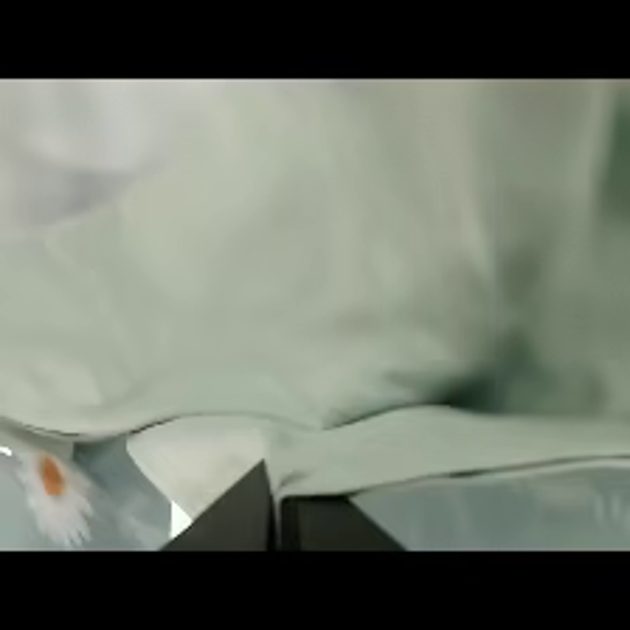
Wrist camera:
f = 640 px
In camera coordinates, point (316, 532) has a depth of 14.0cm.
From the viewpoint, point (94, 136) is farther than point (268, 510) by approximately 26.1cm.
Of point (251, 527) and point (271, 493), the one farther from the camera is point (271, 493).
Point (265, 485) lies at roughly 16.9cm from the camera.
